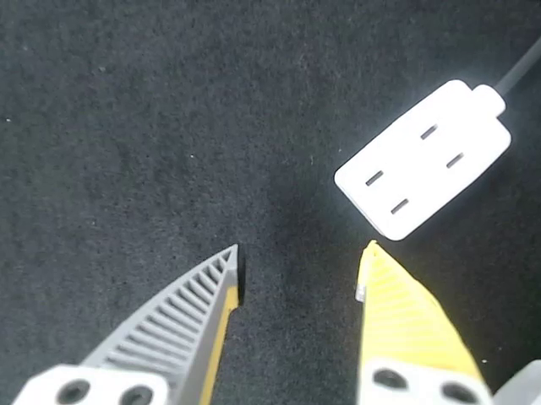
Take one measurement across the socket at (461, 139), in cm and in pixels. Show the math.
Real size ≈ 2.9 cm
Edges: (426, 96), (486, 169)
Size in pixels = sqrt((486 - 426)^2 + (169 - 96)^2) = 94 px
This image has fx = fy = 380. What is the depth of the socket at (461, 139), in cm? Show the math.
Depth = focal length * real size / size in pixels = 380 * 2.9 / 94 = 11.7 cm
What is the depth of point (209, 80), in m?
0.14
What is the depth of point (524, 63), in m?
0.13
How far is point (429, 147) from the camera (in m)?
0.12
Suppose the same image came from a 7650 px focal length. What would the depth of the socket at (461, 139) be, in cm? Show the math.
Depth = focal length * real size / size in pixels = 7650 * 2.9 / 94 = 236.0 cm
